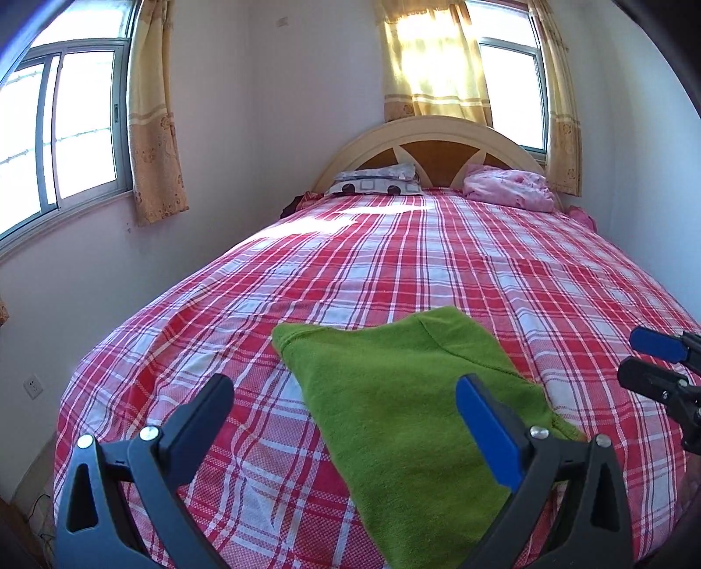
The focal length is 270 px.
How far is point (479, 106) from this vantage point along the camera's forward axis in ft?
4.278

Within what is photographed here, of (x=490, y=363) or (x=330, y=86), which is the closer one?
(x=490, y=363)

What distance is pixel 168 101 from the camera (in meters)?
0.890

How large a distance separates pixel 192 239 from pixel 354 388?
156.6 cm

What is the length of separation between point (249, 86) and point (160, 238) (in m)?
1.522

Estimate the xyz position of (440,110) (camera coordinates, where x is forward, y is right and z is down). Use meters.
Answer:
(1.423, 0.679, -1.298)

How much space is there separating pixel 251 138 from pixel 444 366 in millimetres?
2235

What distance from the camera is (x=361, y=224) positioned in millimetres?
901

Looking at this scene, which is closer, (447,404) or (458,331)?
(447,404)

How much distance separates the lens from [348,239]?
74.4 centimetres

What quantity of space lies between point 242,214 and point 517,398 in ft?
6.564

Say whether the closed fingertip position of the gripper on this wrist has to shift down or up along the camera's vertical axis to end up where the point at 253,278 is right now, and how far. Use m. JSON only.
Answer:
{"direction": "up", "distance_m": 0.080}

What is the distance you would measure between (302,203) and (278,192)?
391 millimetres

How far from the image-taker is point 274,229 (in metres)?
0.951

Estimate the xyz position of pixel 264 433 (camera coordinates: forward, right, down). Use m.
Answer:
(0.238, -0.078, 0.136)

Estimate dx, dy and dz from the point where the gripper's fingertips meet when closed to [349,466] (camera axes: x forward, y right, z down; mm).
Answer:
(31, 5, 83)

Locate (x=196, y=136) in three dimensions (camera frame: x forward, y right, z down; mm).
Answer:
(1261, -909, -1011)

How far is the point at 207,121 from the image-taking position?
131.5 cm

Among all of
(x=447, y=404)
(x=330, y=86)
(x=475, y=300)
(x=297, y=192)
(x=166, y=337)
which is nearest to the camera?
(x=447, y=404)

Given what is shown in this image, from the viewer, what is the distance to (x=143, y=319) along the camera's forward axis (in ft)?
1.433

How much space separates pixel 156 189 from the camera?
1016 millimetres

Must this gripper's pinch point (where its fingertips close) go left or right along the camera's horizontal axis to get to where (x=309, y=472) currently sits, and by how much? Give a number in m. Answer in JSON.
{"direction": "left", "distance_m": 0.028}

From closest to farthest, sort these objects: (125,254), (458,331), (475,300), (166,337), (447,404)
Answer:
(447,404), (458,331), (166,337), (475,300), (125,254)

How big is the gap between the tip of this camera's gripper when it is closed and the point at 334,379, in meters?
0.100

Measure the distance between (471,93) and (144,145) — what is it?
2015 mm

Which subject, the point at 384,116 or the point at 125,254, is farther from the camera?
the point at 384,116

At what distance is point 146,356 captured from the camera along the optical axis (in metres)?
0.312
